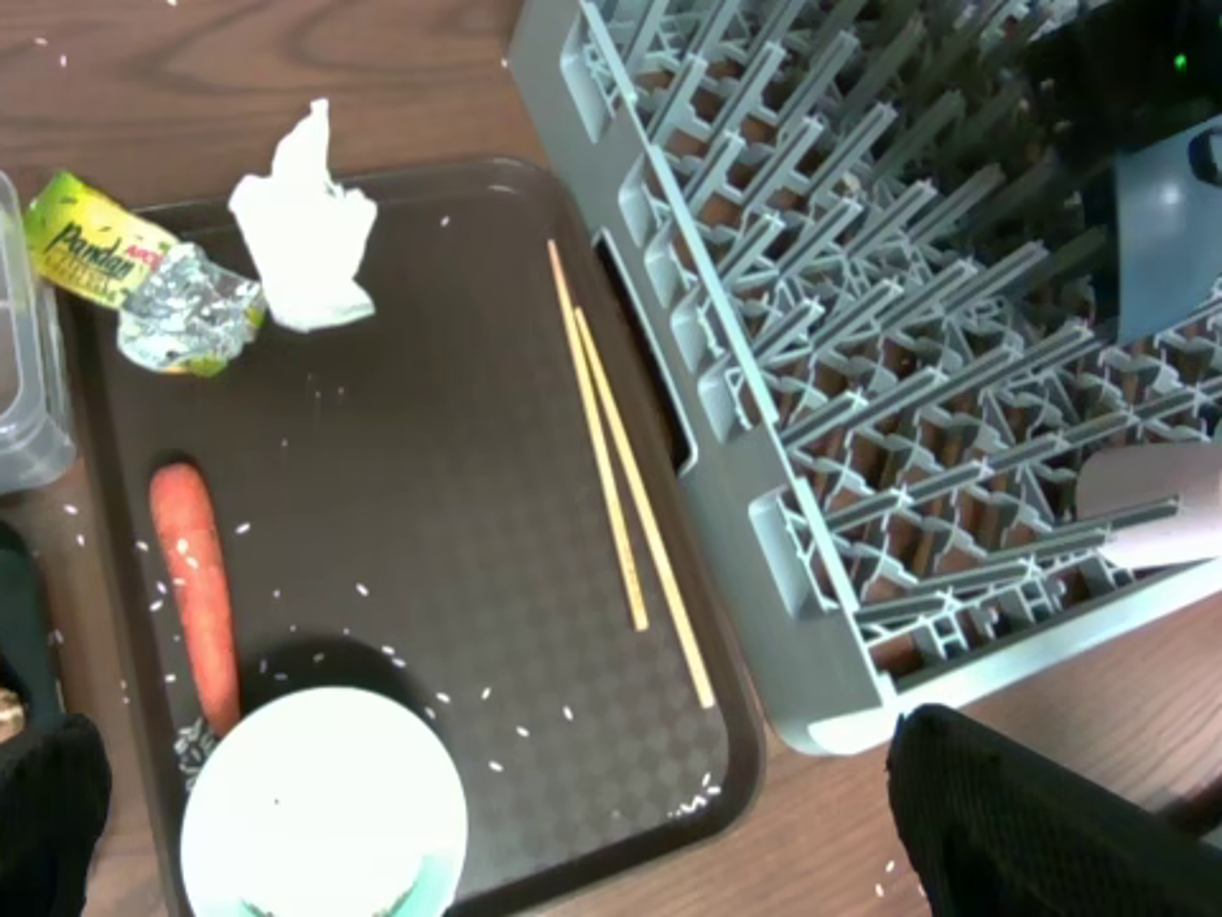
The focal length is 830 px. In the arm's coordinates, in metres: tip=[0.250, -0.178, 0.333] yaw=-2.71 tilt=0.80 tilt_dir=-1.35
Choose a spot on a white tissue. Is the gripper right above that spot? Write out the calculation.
White tissue: pixel (304, 217)
Where the gripper would land: (356, 741)
Offset right in the picture ≈ -0.046 m
Offset up in the picture ≈ 0.272 m
Picture right, in the arm's axes = (cos(yaw), sin(yaw)) = (cos(-2.71), sin(-2.71)) = (-0.908, -0.418)
Picture up, in the arm's axes = (-sin(yaw), cos(yaw)) = (0.418, -0.908)
Move = offset right × picture right + offset up × picture up = -0.046 × (-0.908, -0.418) + 0.272 × (0.418, -0.908) = (0.155, -0.228) m
Goal = tip + move = (0.250, -0.178) + (0.155, -0.228) = (0.405, -0.406) m
Distance to move = √(0.155² + (-0.228)²) = 0.276 m
Lined up (within 0.02 m)? 0.276 ≥ 0.02, so no
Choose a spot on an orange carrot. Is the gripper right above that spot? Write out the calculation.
Orange carrot: pixel (179, 497)
Where the gripper would land: (356, 741)
Offset right in the picture ≈ -0.092 m
Offset up in the picture ≈ 0.111 m
Picture right, in the arm's axes = (cos(yaw), sin(yaw)) = (cos(-2.71), sin(-2.71)) = (-0.908, -0.418)
Picture up, in the arm's axes = (-sin(yaw), cos(yaw)) = (0.418, -0.908)
Move = offset right × picture right + offset up × picture up = -0.092 × (-0.908, -0.418) + 0.111 × (0.418, -0.908) = (0.130, -0.062) m
Goal = tip + move = (0.250, -0.178) + (0.130, -0.062) = (0.380, -0.240) m
Distance to move = √(0.130² + (-0.062)²) = 0.144 m
Lined up (within 0.02 m)? 0.144 ≥ 0.02, so no
